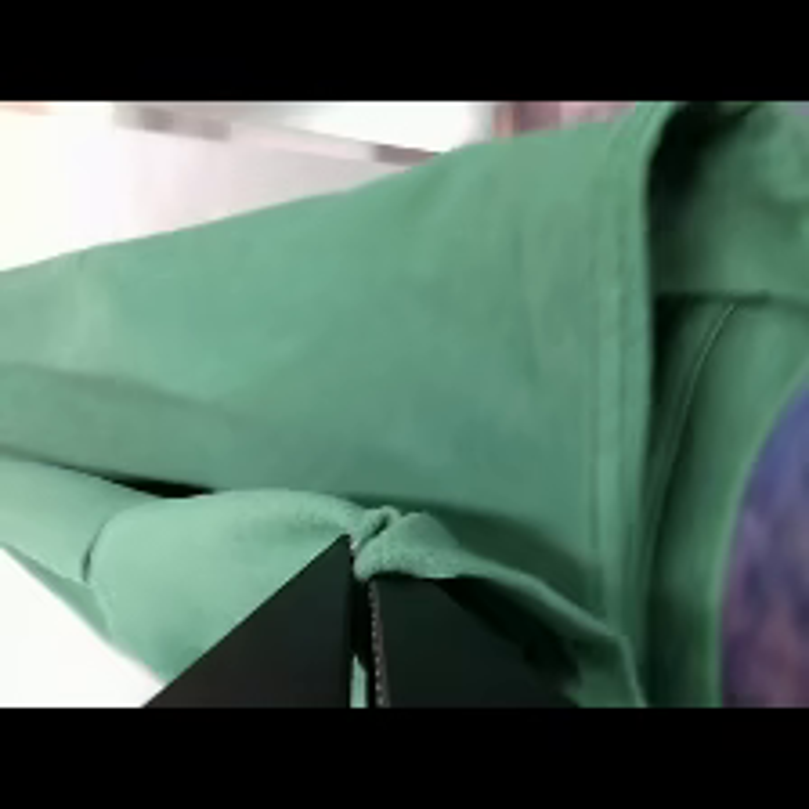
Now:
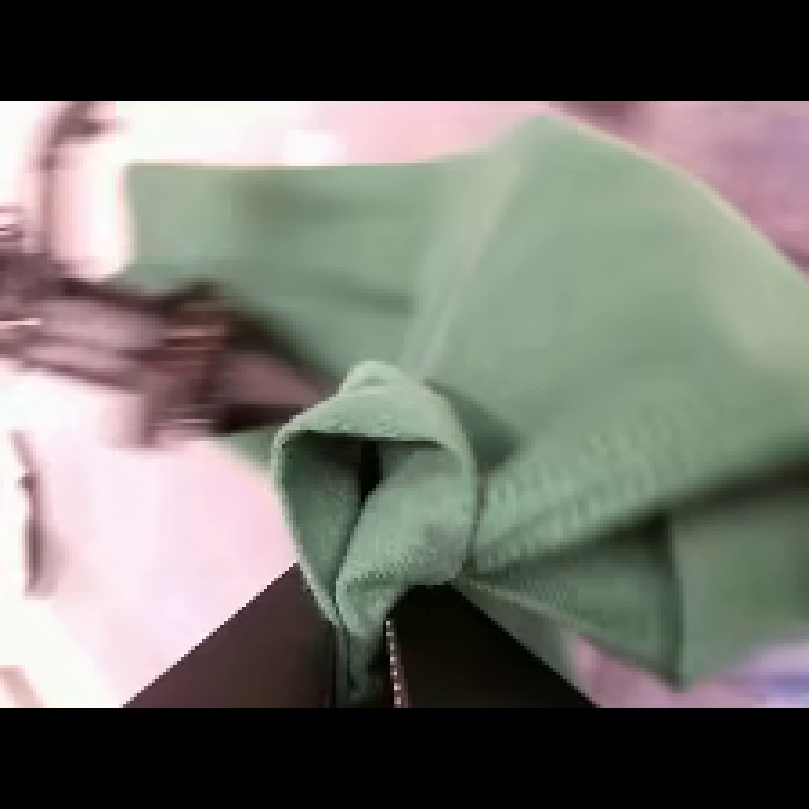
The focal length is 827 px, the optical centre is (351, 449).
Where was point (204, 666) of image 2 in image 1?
on the gripper
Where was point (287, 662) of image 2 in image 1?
on the gripper
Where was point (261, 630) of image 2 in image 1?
on the gripper
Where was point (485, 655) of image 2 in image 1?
on the gripper
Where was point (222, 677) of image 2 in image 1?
on the gripper
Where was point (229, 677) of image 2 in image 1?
on the gripper
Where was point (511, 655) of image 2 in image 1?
on the gripper
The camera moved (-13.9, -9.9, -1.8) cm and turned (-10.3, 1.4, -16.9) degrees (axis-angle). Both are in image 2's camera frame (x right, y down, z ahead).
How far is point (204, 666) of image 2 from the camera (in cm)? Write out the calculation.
In image 1: it moves with the camera, so can't triangulate
Estimated depth ≈ 13.3 cm
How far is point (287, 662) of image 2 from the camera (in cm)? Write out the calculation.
In image 1: it moves with the camera, so can't triangulate
Estimated depth ≈ 13.3 cm
